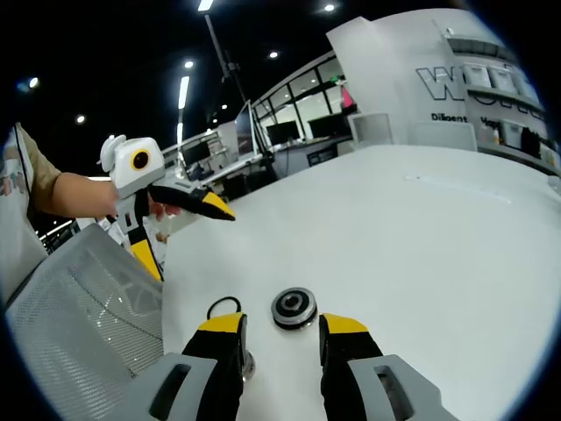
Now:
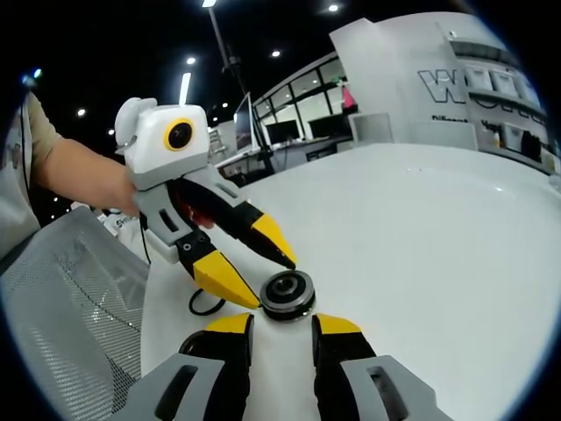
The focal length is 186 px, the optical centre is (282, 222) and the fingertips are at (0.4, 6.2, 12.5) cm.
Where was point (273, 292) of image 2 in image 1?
[281, 307]
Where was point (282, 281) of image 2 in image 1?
[289, 297]
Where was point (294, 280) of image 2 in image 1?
[299, 297]
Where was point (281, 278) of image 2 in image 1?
[289, 295]
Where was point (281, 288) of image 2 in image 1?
[289, 304]
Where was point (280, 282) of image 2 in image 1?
[287, 299]
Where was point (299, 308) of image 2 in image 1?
[304, 320]
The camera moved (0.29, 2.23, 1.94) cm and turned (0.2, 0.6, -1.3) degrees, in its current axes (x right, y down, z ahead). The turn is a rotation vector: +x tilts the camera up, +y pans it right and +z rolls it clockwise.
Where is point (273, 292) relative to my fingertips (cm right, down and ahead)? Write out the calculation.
In image 1: (281, 307)
Lens distortion: too large to triangulate
Depth by eye ≈ 13.2 cm
Right of the camera ≈ -0.7 cm
Down from the camera ≈ 5.2 cm
From the fingertips = (right, down, depth) − fingertips = (-0.7, 5.2, 13.2) − (0.4, 6.2, 12.5) = (-1.1, -1.0, 0.7) cm
If I closed now, would that point be between the fingertips? maybe
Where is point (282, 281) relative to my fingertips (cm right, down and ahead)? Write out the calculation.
In image 1: (289, 297)
Lens distortion: too large to triangulate
Depth by eye ≈ 14.0 cm
Right of the camera ≈ 0.0 cm
Down from the camera ≈ 4.6 cm
From the fingertips = (right, down, depth) − fingertips = (0.0, 4.6, 14.0) − (0.4, 6.2, 12.5) = (-0.4, -1.6, 1.5) cm
If I closed now, would that point be between the fingertips? maybe
